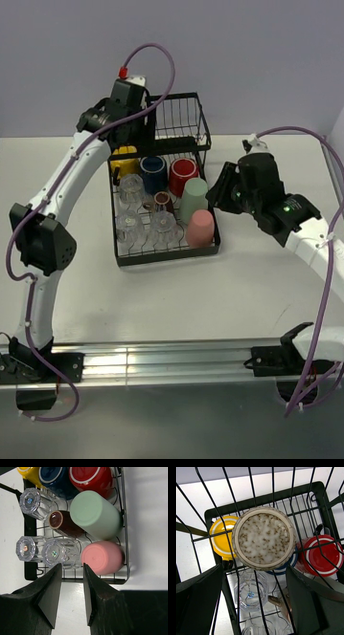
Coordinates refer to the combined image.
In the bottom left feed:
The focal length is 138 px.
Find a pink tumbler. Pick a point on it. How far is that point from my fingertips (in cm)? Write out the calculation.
Where the fingertips would meet: pixel (71, 567), depth ≈ 14.9 cm
Pink tumbler: pixel (102, 557), depth ≈ 23.4 cm
Forward = object depth − fingertip depth = 23.4 − 14.9 = 8.5 cm
Right of the fingertips ≈ 4.8 cm
Down from the fingertips ≈ -0.6 cm
Total distance = √(forward² + right² + down²) = √(8.5² + 4.8² + (-0.6)²) = 9.8 cm
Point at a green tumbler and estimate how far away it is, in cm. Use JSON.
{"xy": [95, 514], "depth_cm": 21.9}
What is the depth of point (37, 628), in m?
0.073
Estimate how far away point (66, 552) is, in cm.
29.4
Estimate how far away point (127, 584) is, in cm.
33.9
